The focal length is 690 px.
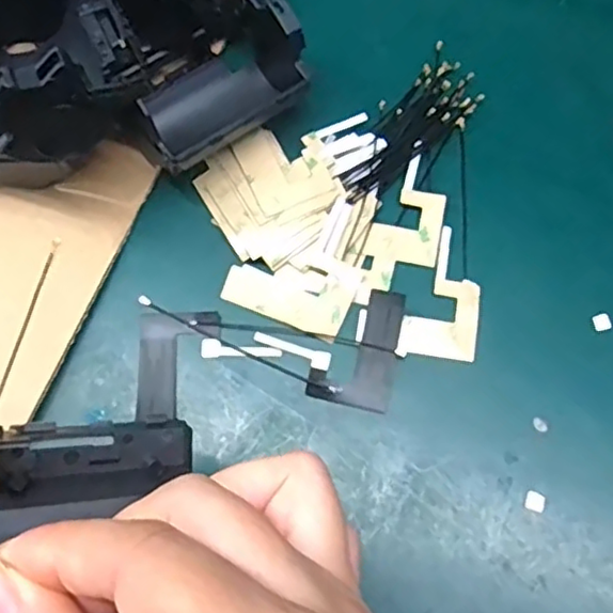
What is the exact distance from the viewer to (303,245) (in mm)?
255

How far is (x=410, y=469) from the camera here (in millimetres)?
237

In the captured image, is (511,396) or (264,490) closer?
(264,490)

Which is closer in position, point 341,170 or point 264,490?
point 264,490

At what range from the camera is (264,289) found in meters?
0.253

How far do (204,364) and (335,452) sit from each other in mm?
56

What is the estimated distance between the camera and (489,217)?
0.867 feet

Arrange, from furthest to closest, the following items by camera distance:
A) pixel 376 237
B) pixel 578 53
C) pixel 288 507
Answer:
pixel 578 53, pixel 376 237, pixel 288 507

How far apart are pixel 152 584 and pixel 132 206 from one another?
169 millimetres

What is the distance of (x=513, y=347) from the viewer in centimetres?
24.9

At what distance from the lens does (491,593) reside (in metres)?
0.224

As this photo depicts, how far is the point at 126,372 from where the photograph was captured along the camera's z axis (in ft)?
0.808

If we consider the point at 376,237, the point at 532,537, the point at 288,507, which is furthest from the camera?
the point at 376,237

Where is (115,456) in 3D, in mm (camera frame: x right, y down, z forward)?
(-50, 39, 179)

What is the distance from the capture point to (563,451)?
239 millimetres

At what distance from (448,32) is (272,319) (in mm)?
145

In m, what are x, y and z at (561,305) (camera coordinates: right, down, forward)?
(0.094, 0.000, 0.254)

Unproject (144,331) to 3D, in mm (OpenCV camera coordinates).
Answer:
(-59, 9, 250)

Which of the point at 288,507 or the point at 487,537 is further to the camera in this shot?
the point at 487,537

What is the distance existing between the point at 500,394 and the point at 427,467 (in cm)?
3.7

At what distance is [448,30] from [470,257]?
103 millimetres

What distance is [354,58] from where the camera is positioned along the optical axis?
0.940 feet

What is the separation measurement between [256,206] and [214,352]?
0.186 feet
